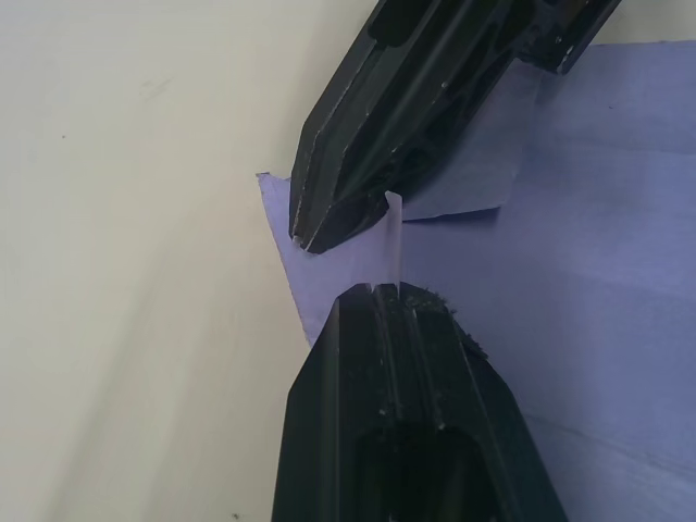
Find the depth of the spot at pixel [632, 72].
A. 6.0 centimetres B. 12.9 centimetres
B
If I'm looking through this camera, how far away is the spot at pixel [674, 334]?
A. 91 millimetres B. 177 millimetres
A
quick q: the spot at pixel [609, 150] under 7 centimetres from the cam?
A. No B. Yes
A
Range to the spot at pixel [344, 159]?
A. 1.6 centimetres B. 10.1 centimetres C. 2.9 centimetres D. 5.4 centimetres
B
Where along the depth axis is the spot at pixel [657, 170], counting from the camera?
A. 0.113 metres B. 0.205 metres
A
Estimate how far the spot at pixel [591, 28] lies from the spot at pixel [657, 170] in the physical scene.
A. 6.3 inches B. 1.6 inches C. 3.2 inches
B
